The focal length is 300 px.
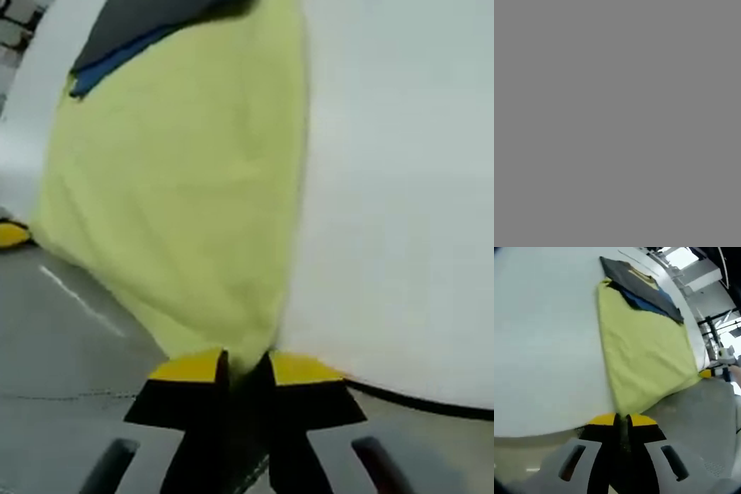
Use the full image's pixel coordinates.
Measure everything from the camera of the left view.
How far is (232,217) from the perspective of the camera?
0.13 metres

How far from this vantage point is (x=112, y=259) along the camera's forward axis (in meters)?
0.19

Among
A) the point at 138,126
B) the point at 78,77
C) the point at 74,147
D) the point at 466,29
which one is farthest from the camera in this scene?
the point at 78,77

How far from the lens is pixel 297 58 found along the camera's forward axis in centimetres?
11.7

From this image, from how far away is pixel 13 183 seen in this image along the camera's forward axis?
0.48 meters

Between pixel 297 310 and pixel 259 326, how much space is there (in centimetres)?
1.9

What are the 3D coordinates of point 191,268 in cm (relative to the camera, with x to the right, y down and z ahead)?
(-2.7, 1.1, 14.7)

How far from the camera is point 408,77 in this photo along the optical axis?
0.296 ft

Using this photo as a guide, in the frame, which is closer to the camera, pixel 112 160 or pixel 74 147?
pixel 112 160

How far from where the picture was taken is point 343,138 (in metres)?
0.11

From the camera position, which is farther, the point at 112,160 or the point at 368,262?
the point at 112,160

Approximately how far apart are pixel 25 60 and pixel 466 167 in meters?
1.69

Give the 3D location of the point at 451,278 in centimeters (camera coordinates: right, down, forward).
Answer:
(6.7, 1.2, 8.1)

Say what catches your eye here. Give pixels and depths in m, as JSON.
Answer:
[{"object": "grey sleeve", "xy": [171, 1], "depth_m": 0.183}]

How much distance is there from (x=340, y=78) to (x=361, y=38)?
0.02 m

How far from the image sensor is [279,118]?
0.12m

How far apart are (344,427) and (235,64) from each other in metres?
0.17

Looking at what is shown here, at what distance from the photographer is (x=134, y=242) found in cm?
17.8
